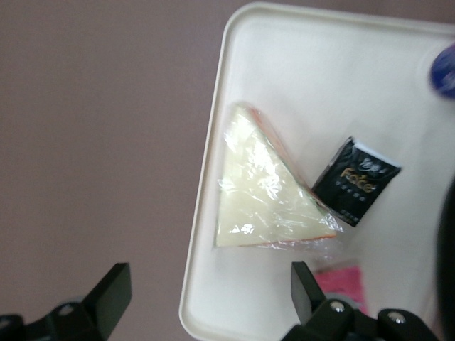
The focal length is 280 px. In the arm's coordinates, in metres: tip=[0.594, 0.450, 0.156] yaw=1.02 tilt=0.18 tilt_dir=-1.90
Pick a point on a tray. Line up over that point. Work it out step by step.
Tray: at (330, 76)
Where the gripper would land: (243, 203)
Gap right in the picture ≈ 0.085 m
Gap up in the picture ≈ 0.123 m
Picture right, in the arm's axes = (cos(yaw), sin(yaw)) = (cos(1.02), sin(1.02)) = (0.523, 0.852)
Picture up, in the arm's axes = (-sin(yaw), cos(yaw)) = (-0.852, 0.523)
Move = gap right × picture right + gap up × picture up = 0.085 × (0.523, 0.852) + 0.123 × (-0.852, 0.523) = (-0.060, 0.137) m
Target = tip + move = (0.594, 0.450) + (-0.060, 0.137) = (0.534, 0.587) m
Distance to move = √((-0.060)² + 0.137²) = 0.150 m
Lined up already (within 0.02 m)? 0.150 ≥ 0.02, so no
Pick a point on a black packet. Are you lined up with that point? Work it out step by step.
Black packet: at (357, 173)
Where the gripper would land: (243, 203)
Gap right in the picture ≈ 0.106 m
Gap up in the picture ≈ 0.031 m
Picture right, in the arm's axes = (cos(yaw), sin(yaw)) = (cos(1.02), sin(1.02)) = (0.523, 0.852)
Picture up, in the arm's axes = (-sin(yaw), cos(yaw)) = (-0.852, 0.523)
Move = gap right × picture right + gap up × picture up = 0.106 × (0.523, 0.852) + 0.031 × (-0.852, 0.523) = (0.029, 0.107) m
Target = tip + move = (0.594, 0.450) + (0.029, 0.107) = (0.623, 0.557) m
Distance to move = √(0.029² + 0.107²) = 0.111 m
Lined up (within 0.02 m)? 0.111 ≥ 0.02, so no
